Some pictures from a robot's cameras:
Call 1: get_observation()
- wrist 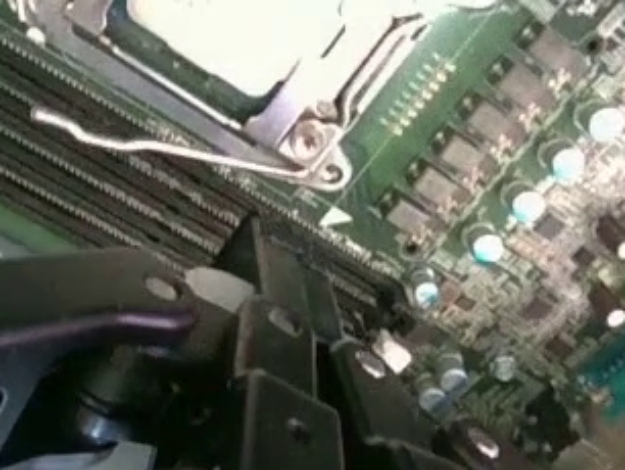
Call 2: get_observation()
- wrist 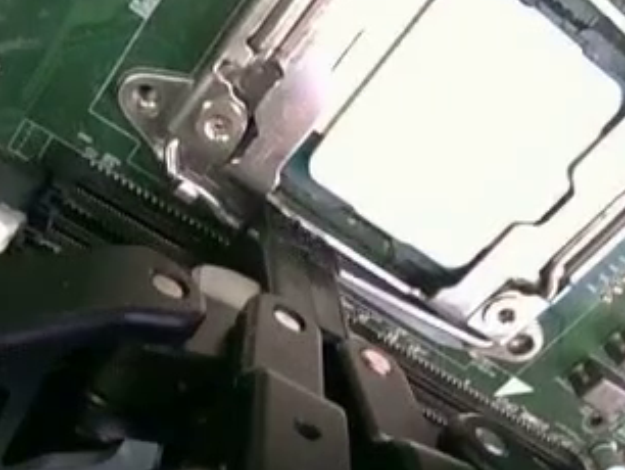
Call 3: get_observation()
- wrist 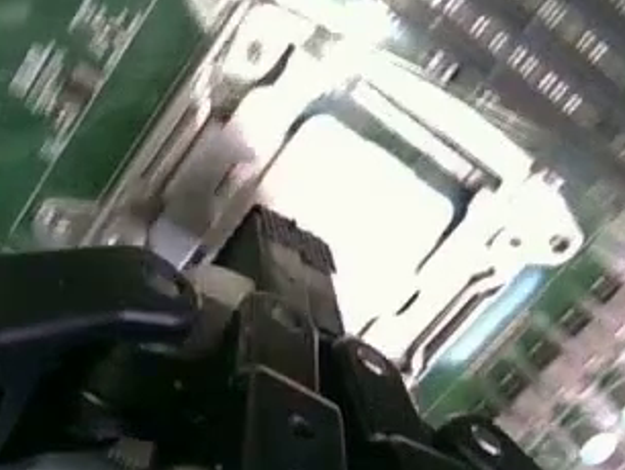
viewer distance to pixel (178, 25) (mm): 156
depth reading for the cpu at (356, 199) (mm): 168
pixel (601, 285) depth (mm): 196
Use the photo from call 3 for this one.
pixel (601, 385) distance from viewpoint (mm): 210
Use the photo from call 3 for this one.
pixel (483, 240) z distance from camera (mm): 180
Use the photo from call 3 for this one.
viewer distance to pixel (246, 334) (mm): 116
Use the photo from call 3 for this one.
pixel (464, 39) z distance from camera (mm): 166
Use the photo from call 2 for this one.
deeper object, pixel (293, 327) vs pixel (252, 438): pixel (293, 327)
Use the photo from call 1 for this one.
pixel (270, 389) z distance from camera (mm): 99
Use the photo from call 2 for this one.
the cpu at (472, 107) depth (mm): 144
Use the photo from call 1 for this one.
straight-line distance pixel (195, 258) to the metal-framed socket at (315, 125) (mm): 50
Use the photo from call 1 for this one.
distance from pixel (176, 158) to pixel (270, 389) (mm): 119
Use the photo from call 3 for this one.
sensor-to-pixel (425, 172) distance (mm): 171
